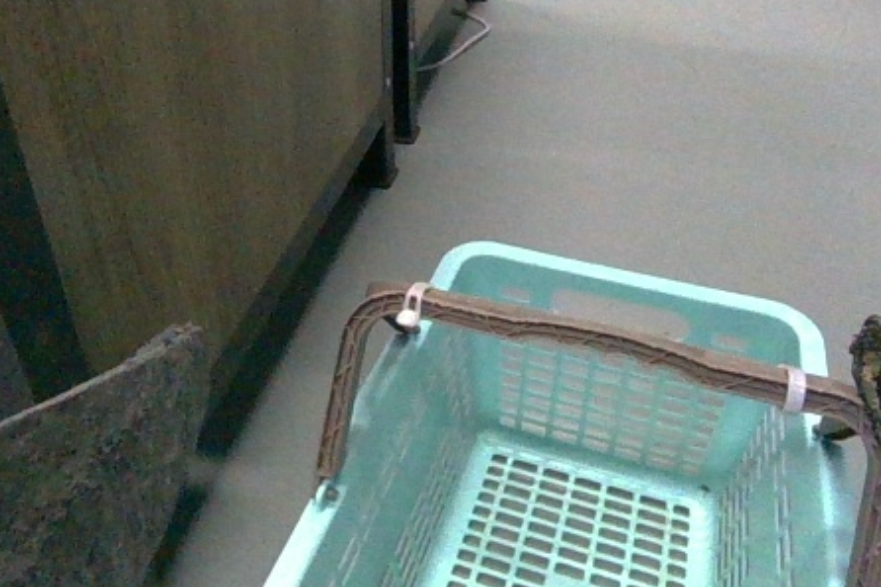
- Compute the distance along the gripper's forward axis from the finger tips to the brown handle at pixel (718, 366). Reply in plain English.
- 200 millimetres along the approach axis.
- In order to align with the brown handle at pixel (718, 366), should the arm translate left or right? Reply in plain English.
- Confirmed: right.
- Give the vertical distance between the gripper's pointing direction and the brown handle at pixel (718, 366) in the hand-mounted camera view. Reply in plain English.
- That's 198 millimetres down, gripper frame.
